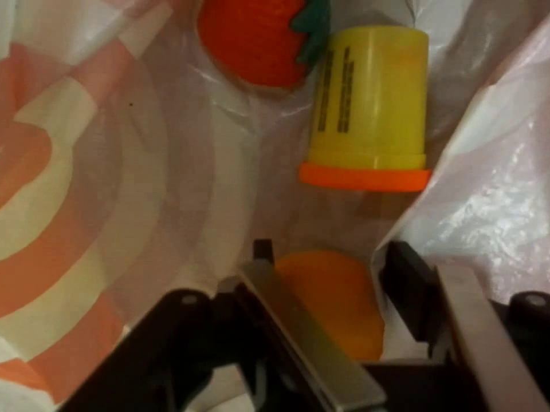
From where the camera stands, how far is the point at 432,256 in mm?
172

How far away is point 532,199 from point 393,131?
7.1cm

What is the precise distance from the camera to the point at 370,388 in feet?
0.248

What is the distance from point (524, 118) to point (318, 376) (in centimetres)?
13.4

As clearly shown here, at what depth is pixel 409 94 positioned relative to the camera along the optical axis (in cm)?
14.7

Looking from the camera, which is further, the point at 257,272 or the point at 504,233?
the point at 504,233

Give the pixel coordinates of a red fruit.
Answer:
(253, 40)

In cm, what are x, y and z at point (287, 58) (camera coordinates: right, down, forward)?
(0.5, -5.4, 15.5)

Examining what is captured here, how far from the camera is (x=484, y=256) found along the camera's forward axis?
17.1 cm

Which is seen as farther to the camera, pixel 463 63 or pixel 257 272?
pixel 463 63

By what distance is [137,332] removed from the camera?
0.324ft

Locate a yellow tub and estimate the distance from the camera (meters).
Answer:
(379, 103), 0.144 meters

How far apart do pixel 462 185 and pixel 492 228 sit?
2.3cm

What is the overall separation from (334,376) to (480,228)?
117 mm

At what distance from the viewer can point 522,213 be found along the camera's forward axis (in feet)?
0.566

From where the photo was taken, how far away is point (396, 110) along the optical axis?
0.145 metres

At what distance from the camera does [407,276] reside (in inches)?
5.93

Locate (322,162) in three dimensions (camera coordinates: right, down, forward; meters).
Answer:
(0.017, -0.016, 0.153)

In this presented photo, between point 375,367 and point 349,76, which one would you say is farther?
point 349,76
